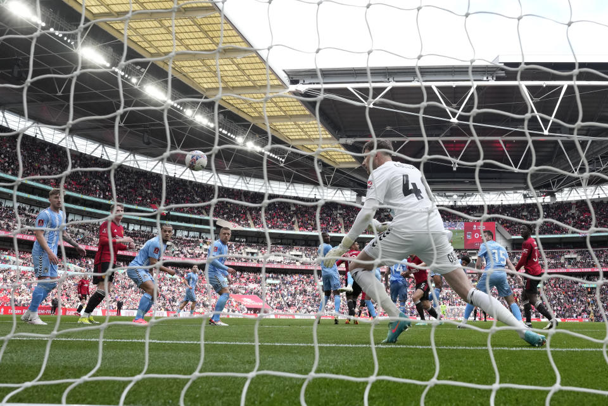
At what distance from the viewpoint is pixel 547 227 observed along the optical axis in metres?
41.8

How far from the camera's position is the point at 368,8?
3.36m

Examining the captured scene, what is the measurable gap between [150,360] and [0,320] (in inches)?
242

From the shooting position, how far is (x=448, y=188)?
36500 mm

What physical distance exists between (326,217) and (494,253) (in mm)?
35409

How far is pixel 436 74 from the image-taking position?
18406mm

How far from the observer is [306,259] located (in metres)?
3.02

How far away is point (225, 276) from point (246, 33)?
11393mm

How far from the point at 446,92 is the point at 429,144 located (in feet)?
15.7

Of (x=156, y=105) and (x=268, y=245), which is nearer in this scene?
(x=268, y=245)

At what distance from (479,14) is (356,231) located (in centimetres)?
183

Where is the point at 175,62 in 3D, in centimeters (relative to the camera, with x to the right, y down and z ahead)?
(-516, -562, 1828)

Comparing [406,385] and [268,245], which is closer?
[406,385]

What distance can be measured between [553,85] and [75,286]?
25.1m

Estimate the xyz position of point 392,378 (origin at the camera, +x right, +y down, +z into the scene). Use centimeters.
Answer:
(42, 82, 214)

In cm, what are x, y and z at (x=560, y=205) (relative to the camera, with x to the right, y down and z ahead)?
(2286, 25, 4072)

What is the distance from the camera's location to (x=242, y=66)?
18.1 meters

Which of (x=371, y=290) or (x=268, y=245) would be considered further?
(x=371, y=290)

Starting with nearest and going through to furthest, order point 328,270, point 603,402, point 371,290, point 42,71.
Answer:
point 603,402 → point 371,290 → point 328,270 → point 42,71

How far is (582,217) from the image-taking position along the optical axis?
38.8 m

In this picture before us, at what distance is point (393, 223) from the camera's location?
149 inches

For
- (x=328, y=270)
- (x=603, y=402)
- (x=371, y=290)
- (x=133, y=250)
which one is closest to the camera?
(x=603, y=402)

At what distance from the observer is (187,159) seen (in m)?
9.72
